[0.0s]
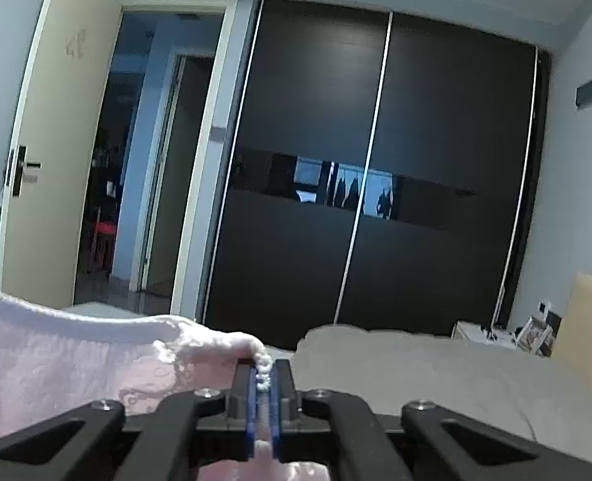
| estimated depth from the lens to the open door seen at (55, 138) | 8 feet |
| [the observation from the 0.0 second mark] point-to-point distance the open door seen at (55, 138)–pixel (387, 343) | 7 feet |
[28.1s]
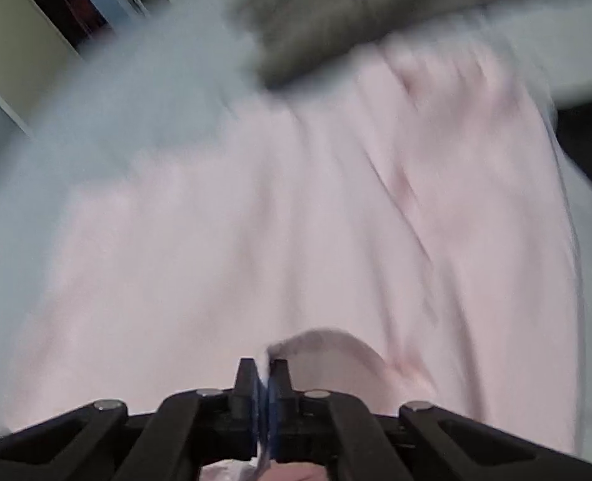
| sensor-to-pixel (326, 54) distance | 2 feet |
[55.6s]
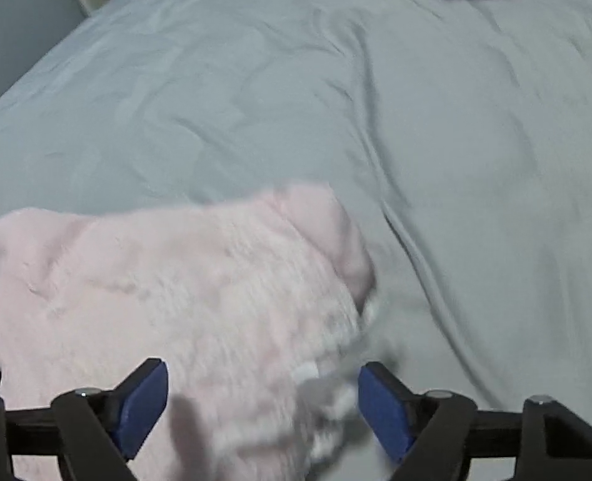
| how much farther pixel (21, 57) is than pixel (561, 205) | 5 feet |
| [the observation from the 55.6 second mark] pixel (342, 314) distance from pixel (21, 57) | 7 feet |
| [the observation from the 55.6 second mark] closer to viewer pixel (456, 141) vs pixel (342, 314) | pixel (342, 314) |
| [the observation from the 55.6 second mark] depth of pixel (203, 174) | 1 foot |
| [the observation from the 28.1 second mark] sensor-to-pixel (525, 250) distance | 1 foot |
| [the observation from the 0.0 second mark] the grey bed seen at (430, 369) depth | 4 feet |
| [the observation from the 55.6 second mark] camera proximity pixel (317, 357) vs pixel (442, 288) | pixel (317, 357) |
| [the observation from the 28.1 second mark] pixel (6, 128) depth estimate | 7 feet |
